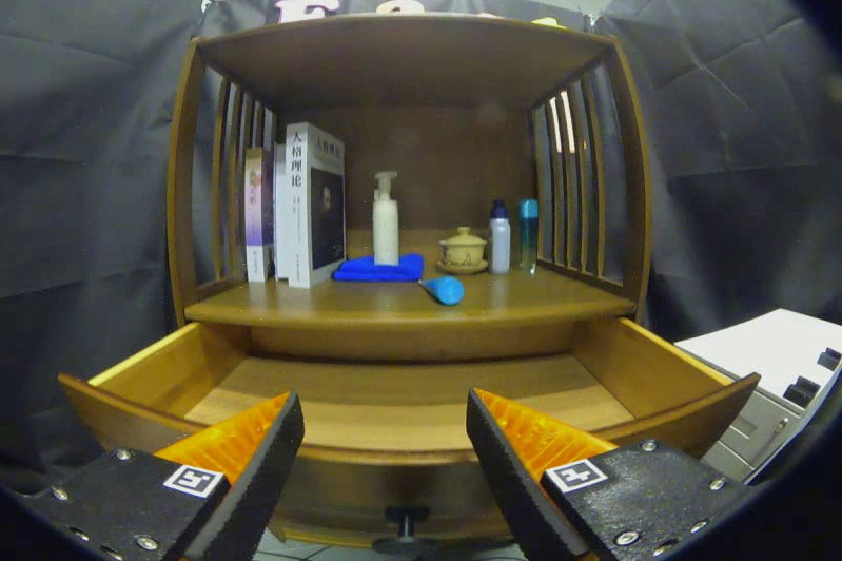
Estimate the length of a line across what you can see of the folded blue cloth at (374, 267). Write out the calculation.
Actual span ≈ 13.1 cm
Edges: (339, 267), (423, 267)
Apparent span = 423 − 339 = 84 px
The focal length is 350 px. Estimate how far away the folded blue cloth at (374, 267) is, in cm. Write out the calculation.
Depth = focal length × actual span / apparent span = 350 × 13.1 / 84 = 54.6 cm
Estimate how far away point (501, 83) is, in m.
0.483
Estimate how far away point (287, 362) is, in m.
0.441
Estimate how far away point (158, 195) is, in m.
0.911
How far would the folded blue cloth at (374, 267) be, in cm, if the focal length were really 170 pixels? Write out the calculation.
Depth = focal length × actual span / apparent span = 170 × 13.1 / 84 = 26.5 cm
